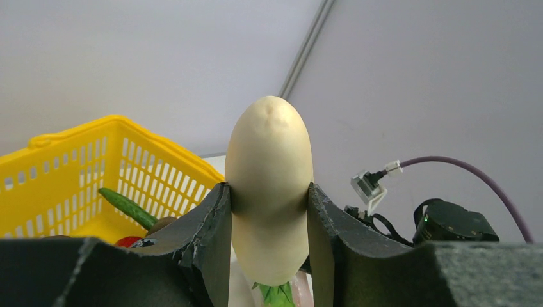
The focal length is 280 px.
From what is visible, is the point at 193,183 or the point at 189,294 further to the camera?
the point at 193,183

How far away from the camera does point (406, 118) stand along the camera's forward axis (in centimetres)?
69.0

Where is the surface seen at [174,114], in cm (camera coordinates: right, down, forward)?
(-26.5, -11.5, 74.3)

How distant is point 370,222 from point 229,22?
0.558 m

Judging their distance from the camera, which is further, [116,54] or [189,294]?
[116,54]

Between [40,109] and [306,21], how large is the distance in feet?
2.277

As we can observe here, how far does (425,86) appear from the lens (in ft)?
2.116

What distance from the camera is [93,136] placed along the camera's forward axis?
48.3cm

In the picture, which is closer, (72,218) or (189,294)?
(189,294)

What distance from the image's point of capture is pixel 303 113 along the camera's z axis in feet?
3.096

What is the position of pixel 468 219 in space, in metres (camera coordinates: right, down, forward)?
(0.216, 0.069, 0.300)

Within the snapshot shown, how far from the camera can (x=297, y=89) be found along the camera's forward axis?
954 mm

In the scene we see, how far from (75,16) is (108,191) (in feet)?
1.067

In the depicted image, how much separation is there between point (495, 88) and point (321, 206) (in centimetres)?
63.8

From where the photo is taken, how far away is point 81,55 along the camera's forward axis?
0.512m

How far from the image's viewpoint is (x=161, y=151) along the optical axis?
509 millimetres

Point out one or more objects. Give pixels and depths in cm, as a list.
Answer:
- radish (269, 185): 12.1 cm
- green cucumber (127, 208): 55.6 cm

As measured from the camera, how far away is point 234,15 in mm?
651
